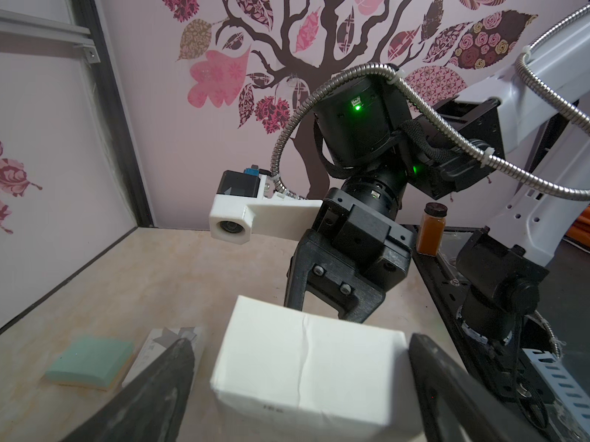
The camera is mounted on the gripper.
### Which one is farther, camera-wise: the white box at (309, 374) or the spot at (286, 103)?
spot at (286, 103)

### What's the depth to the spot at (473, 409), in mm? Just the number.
64

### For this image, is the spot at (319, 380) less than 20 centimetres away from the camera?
Yes

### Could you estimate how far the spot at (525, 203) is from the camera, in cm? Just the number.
31.1

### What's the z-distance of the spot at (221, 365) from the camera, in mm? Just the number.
86

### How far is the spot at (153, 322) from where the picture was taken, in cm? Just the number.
42.3

